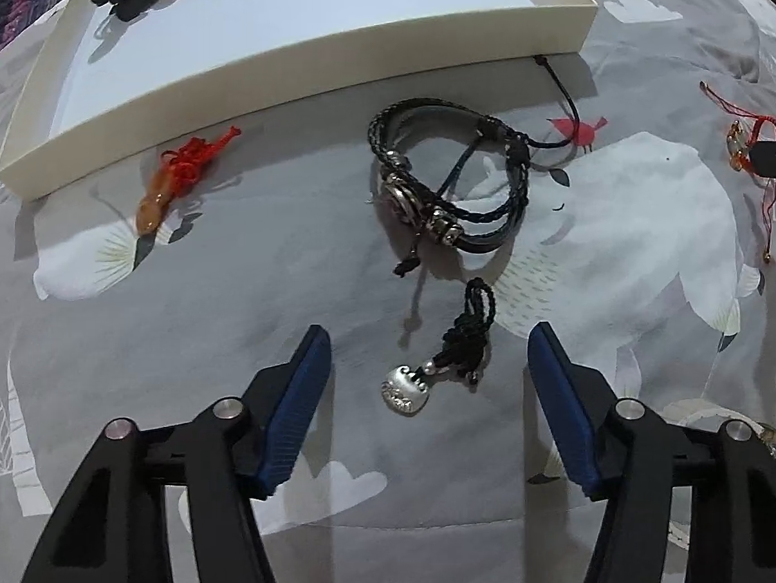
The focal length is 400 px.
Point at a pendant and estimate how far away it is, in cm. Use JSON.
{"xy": [404, 390], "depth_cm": 12.3}
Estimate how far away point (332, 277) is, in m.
0.137
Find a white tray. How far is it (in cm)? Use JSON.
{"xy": [293, 15], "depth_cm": 19.3}
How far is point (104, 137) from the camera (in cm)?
13.3
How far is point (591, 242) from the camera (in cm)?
14.8
